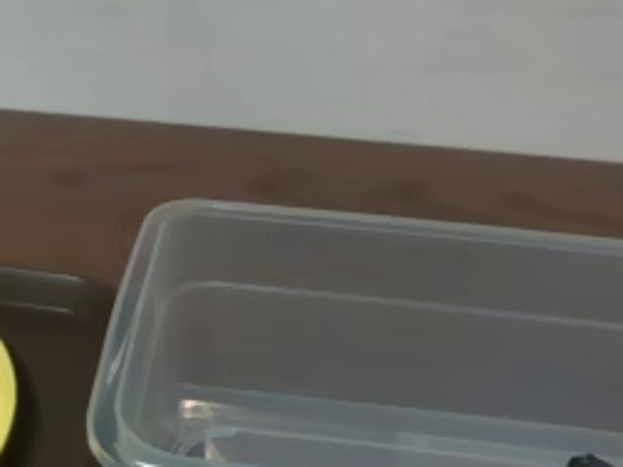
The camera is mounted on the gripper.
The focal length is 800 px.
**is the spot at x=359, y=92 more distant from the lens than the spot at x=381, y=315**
yes

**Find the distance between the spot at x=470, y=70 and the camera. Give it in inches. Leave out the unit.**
23.4

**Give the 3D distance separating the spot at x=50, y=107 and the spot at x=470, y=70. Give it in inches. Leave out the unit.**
12.1

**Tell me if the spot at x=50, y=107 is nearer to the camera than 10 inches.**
no

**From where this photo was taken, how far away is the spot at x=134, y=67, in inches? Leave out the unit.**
23.0

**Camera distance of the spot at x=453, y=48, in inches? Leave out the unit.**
23.1

